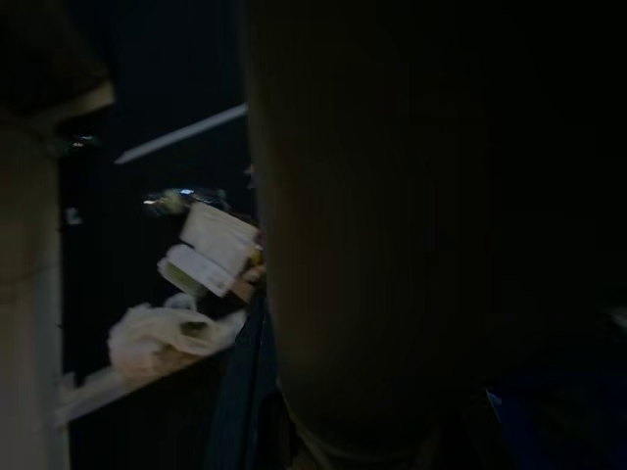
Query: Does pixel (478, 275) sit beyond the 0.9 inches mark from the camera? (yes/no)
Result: yes
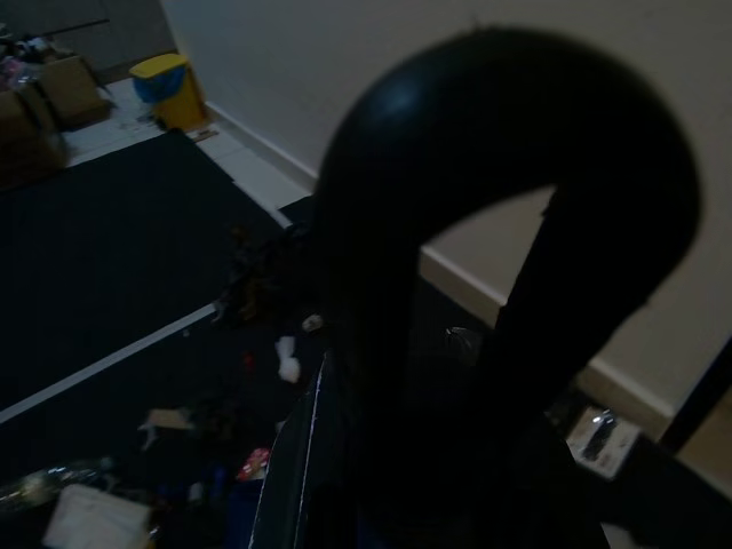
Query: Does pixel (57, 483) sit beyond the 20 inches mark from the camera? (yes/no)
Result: yes
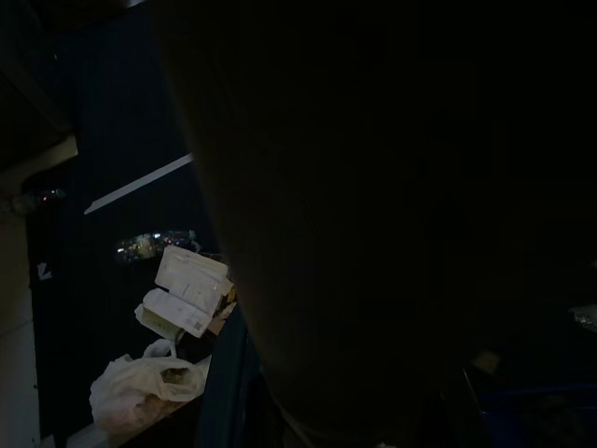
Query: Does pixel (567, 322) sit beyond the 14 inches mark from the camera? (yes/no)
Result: yes
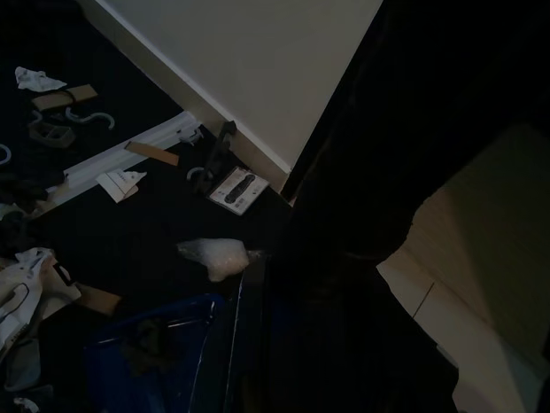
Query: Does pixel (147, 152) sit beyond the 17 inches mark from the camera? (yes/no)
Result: yes
